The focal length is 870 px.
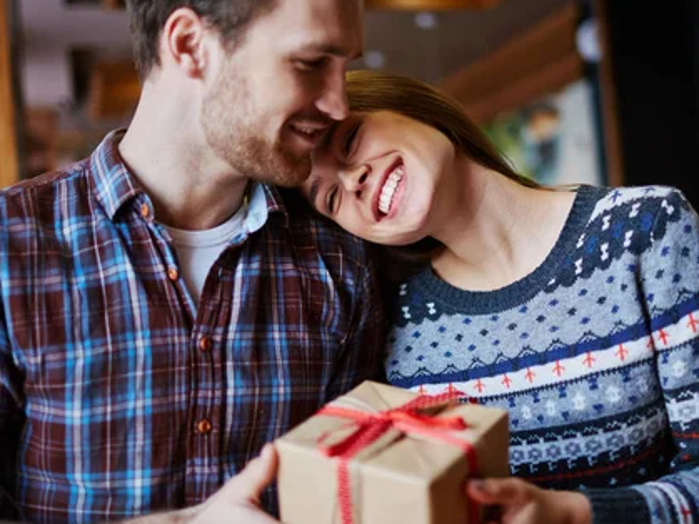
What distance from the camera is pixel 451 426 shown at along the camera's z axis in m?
0.95

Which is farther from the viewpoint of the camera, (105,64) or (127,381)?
(105,64)

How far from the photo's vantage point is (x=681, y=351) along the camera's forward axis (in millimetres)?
1293

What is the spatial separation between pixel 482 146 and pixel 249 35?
0.50 m

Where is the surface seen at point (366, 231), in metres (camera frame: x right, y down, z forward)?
(0.03, -0.05, 1.45)

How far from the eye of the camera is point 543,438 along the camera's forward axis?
1.42 meters

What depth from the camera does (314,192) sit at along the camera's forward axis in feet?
4.89

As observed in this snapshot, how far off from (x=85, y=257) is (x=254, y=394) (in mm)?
331

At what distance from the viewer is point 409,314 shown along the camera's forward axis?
159cm

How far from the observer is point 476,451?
0.92 meters

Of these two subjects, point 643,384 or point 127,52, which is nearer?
point 643,384

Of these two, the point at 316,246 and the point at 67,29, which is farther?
the point at 67,29

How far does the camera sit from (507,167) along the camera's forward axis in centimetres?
162

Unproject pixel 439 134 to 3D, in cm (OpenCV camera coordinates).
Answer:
(15, -21, 147)

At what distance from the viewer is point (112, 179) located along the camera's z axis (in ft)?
4.56

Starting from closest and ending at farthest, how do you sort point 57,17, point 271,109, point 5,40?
point 271,109 < point 5,40 < point 57,17

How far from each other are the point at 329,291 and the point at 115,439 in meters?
0.41

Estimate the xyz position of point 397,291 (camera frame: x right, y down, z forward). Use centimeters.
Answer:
(9, 5, 164)

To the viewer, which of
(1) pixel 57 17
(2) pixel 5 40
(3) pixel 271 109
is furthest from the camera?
(1) pixel 57 17

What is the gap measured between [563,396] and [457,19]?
643 cm

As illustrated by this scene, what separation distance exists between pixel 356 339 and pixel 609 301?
1.42 feet

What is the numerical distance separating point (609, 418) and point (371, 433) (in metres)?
0.59

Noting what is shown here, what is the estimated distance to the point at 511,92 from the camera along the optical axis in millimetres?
8482
